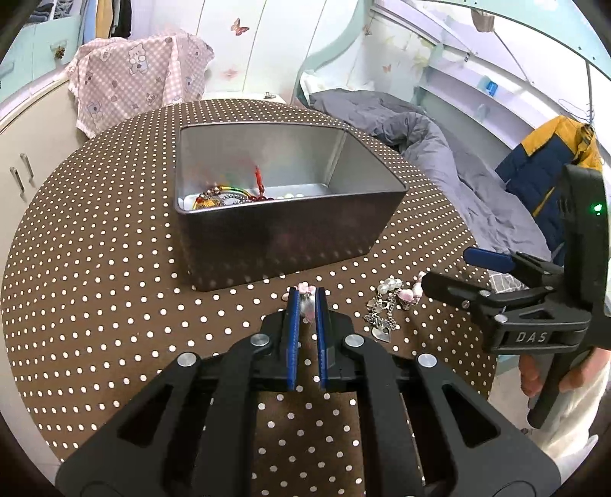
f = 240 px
- Taking 0.049 metres as the threshold, is the grey tin at pixel (x=267, y=237) beyond it from the camera? Reply YES or NO.
= YES.
- Let me know the depth of the spot at pixel (x=236, y=312). Answer in m. Digits only.
= 0.133
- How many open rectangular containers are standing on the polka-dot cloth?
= One container.
- Where along the depth axis is the spot at pixel (x=185, y=347), counting from the camera? Answer in m. Digits only.
= 0.109
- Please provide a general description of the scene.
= A gripper is positioned over a round surface covered with a polka-dot cloth, on which an open rectangular container and some small pieces of jewellery rest. A second gripper is held by a person on the right. Behind the table are rumpled grey bedding, shelves and a pink checked cloth.
- Can you tell how far the small pink charm at pixel (x=306, y=302) is from the camera? Answer in m. Digits only.
= 0.135
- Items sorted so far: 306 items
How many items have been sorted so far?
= A total of 306 items have been sorted so far.
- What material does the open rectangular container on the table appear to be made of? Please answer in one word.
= Metal.
